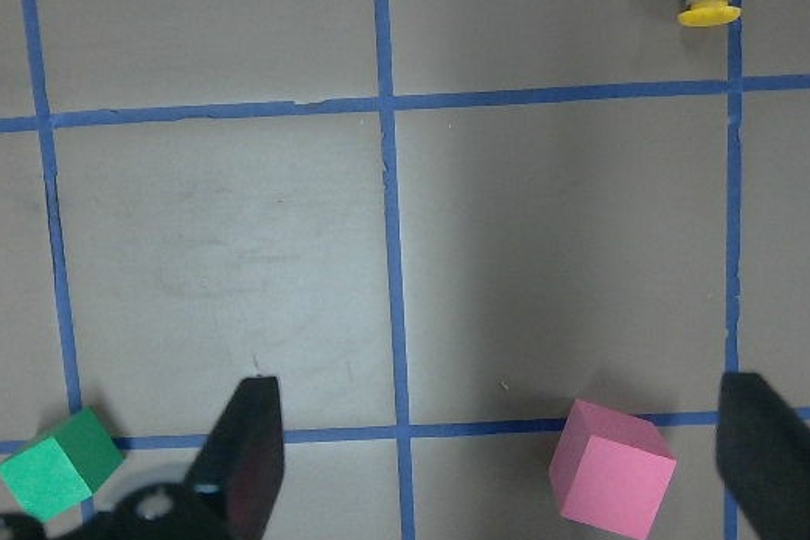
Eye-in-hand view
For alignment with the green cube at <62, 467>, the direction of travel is left.
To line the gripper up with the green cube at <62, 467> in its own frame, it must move twenty centimetres down.
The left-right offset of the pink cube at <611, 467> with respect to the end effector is nine centimetres to the right.
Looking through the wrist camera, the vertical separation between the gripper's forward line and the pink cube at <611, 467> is nineteen centimetres down.
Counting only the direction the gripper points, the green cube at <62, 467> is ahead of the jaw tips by twenty-nine centimetres.
